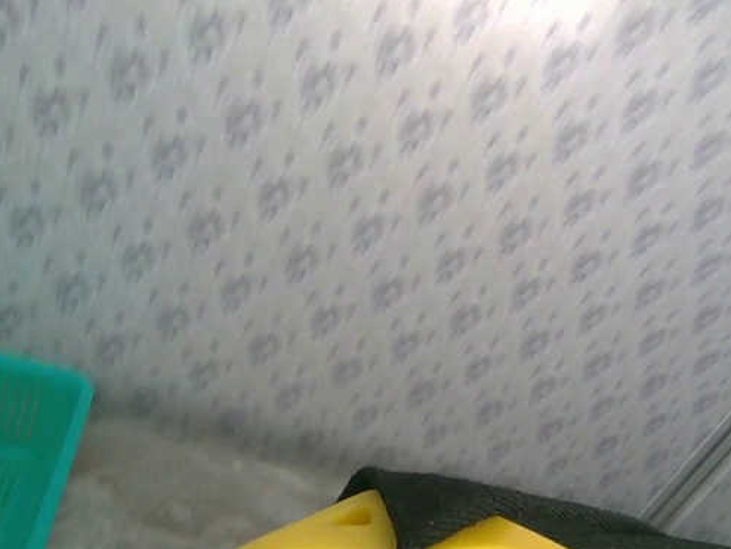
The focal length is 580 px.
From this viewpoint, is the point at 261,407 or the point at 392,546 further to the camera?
the point at 261,407

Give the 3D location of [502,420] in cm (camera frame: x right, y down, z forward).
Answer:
(20.7, 22.2, 85.9)

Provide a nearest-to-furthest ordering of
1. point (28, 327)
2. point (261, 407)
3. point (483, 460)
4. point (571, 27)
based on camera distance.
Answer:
point (571, 27) → point (28, 327) → point (261, 407) → point (483, 460)

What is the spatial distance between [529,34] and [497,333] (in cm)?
37.4

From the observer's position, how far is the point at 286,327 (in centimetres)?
73.9

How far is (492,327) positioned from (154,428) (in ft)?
1.544

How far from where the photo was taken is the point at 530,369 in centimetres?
82.0

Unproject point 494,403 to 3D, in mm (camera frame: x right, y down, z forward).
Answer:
(192, 190, 842)

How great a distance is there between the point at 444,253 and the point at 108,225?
38.7 cm

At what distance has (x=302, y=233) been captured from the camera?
0.685 metres

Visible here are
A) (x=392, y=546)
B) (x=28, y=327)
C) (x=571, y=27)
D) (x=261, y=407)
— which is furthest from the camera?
(x=261, y=407)

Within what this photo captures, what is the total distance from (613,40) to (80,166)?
58.3 cm

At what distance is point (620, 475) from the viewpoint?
95.3cm

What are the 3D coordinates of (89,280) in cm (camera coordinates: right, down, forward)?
(-31.6, 0.7, 67.9)

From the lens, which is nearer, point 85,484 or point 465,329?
point 85,484

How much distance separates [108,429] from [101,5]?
0.487m

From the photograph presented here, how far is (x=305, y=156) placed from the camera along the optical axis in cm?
64.4

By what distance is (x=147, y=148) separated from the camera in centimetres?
62.2

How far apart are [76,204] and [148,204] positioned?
7.4 centimetres

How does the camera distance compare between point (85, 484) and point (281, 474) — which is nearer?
point (85, 484)

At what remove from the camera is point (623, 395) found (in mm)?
870

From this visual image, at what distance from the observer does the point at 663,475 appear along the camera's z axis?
0.968 m

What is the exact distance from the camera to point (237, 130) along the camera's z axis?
62.4 centimetres
